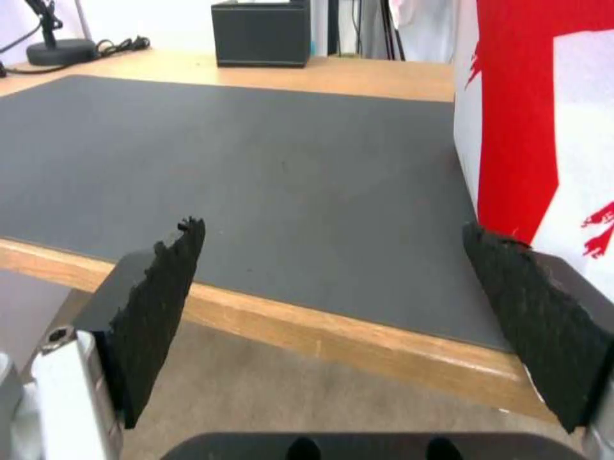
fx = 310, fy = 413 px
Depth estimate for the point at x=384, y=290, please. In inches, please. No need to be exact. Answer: 9
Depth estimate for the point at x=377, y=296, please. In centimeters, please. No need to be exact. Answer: 23
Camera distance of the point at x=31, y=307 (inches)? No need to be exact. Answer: 45
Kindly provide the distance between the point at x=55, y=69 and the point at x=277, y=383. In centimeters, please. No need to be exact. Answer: 87
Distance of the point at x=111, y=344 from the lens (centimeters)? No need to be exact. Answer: 7
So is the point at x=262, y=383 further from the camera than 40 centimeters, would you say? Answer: yes
